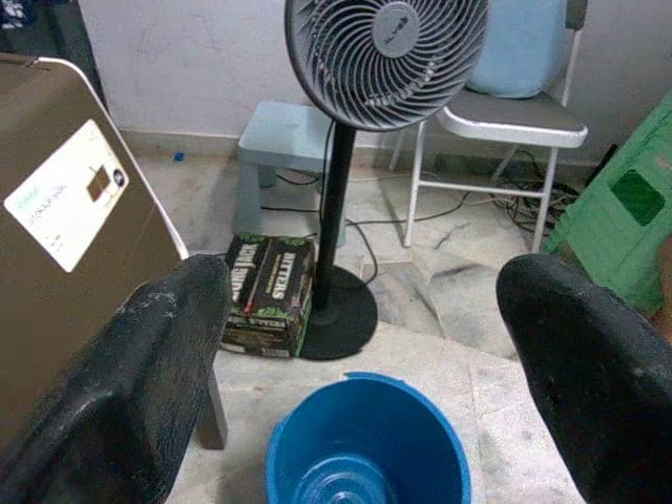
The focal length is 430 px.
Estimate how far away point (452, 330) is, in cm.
103.0
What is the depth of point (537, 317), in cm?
8.5
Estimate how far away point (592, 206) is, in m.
1.110
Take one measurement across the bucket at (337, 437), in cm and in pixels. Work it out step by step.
Real size: about 26.0 cm
Opposite edges: (270, 437), (458, 437)
Size in pixels = 458 - 270 = 188 px
